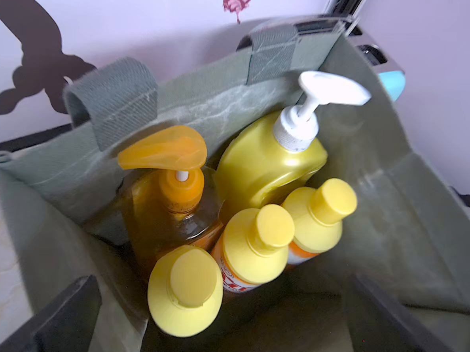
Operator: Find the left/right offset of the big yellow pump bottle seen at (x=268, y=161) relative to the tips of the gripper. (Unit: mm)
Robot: 46 mm right
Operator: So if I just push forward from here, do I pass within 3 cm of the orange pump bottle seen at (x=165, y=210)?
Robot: no
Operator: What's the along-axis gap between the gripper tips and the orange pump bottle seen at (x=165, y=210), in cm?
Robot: 10.9 cm
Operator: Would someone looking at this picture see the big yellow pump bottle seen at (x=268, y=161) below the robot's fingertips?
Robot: no
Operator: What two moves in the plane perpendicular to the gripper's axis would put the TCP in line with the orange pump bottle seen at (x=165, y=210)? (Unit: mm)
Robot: 45 mm left, 57 mm down
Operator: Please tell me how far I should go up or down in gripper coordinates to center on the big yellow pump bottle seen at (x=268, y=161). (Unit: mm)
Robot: 37 mm down
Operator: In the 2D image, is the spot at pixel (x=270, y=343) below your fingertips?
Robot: yes
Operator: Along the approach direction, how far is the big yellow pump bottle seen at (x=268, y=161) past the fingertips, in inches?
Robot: 5.9 in
